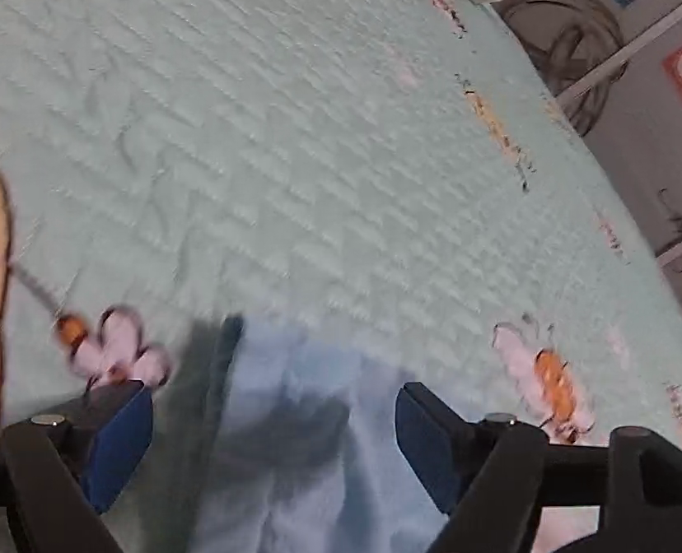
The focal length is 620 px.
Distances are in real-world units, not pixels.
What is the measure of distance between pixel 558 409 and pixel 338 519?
0.241m

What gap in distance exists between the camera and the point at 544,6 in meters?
1.904

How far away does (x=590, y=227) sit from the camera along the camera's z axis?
73.1 cm

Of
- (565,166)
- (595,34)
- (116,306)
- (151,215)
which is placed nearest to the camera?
(116,306)

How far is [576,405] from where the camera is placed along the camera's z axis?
38.1cm

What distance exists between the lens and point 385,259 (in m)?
0.274

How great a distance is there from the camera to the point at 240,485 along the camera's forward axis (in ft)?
0.468

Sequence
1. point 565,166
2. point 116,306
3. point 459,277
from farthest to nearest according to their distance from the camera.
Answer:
point 565,166 > point 459,277 > point 116,306

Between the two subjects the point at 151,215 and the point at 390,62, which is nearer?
the point at 151,215

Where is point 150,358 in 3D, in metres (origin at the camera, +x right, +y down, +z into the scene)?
(-0.049, 0.022, 0.152)

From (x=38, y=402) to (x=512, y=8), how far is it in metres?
2.172

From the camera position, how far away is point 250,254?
0.203 meters

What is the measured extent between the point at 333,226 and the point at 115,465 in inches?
6.53

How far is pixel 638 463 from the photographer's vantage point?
3.19 inches

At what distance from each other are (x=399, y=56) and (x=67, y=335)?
40.5 cm

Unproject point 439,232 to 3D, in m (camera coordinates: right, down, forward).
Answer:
(0.055, -0.024, 0.337)

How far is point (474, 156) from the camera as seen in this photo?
0.477 metres

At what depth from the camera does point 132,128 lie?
0.618ft

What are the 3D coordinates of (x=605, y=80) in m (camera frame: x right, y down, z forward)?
(0.929, -0.658, 1.901)

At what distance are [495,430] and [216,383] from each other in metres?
0.088

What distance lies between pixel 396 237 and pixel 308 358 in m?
0.121

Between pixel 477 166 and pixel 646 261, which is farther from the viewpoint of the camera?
pixel 646 261

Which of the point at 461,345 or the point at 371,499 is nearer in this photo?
the point at 371,499
